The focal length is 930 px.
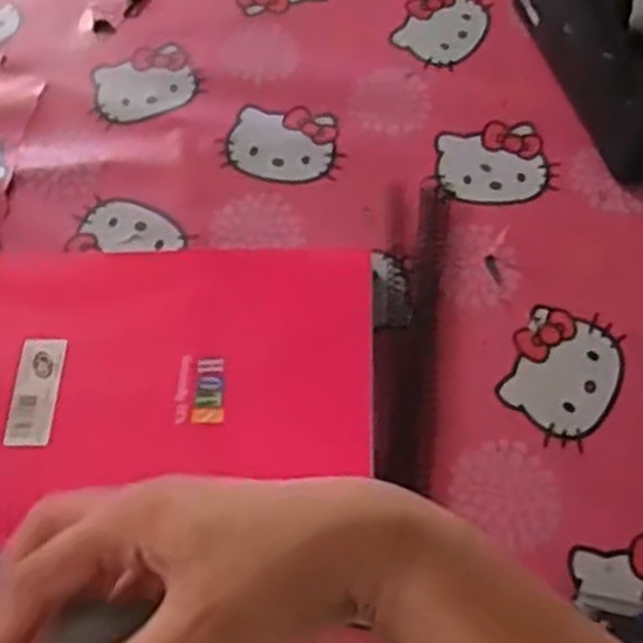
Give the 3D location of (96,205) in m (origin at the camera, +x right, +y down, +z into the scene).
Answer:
(-0.162, -0.084, 0.675)

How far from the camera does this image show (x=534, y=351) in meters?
0.597

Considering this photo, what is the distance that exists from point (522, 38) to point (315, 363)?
336mm

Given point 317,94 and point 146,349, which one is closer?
point 146,349

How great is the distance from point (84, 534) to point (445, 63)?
0.520 meters

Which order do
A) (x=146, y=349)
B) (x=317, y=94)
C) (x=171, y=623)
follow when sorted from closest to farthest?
(x=171, y=623)
(x=146, y=349)
(x=317, y=94)

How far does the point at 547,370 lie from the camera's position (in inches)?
23.23

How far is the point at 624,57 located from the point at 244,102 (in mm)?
281

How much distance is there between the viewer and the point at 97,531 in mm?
318

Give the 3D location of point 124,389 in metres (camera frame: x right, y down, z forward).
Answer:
(-0.120, 0.041, 0.574)

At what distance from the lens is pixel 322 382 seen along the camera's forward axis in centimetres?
57.0

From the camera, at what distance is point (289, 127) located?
70.1 centimetres

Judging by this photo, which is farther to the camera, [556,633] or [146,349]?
[146,349]

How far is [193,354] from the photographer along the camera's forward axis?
58.6 centimetres

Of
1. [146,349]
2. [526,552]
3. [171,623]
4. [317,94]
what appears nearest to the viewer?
[171,623]

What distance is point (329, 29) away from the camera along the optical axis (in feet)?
2.461

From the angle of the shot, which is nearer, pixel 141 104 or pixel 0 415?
pixel 0 415

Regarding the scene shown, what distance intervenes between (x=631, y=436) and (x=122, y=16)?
51.7cm

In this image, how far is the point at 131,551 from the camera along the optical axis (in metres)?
0.315

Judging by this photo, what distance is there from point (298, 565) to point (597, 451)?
1.022 feet

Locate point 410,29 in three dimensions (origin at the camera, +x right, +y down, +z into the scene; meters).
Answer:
(0.071, -0.234, 0.743)

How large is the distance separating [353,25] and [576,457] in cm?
39.6

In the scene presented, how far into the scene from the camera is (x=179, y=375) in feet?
1.895
